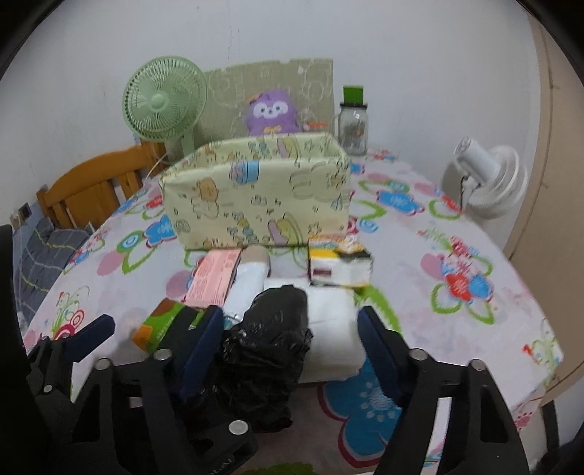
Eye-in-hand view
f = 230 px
the depth at the spot at pixel <117, 364>? A rough figure will do. Don't use digits.
Answer: Fourteen centimetres
Find the distance between the spot at pixel <281, 270> and the camera. A rough figure will do. Don't use digits.
Answer: Twenty-three centimetres
What depth would a depth sensor at the camera report for the spot at pixel <295, 89>? A rough figure will do. Don't use digits.
Answer: Fifty-five centimetres
Quick one: depth of the spot at pixel <379, 95>? A rough figure will do. Don't use digits.
Answer: Fifty-four centimetres
Given the spot at pixel <393, 151> and the spot at pixel <338, 147>, return the one farther from the camera.
Answer: The spot at pixel <393, 151>
The spot at pixel <229, 182> — depth? A rough figure will do. Don't use digits.
Answer: Twenty centimetres
